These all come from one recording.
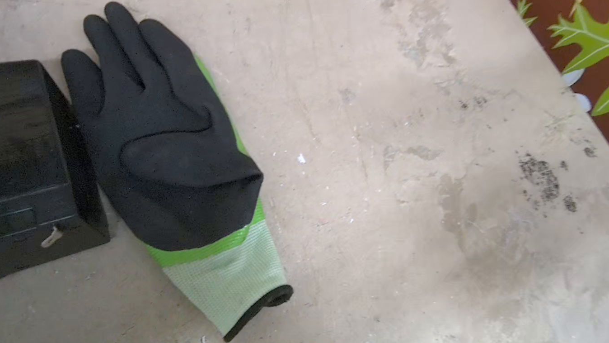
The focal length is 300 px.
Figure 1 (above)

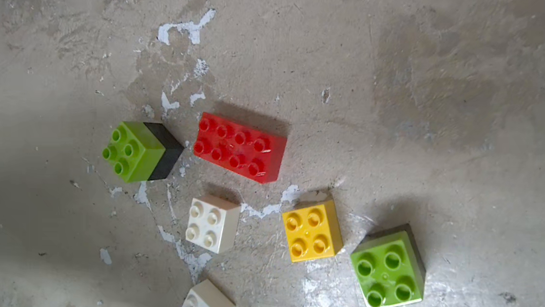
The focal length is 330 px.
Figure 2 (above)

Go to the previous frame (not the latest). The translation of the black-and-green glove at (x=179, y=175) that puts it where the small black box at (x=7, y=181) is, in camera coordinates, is 0.05 m to the left, 0.01 m down and 0.06 m back.
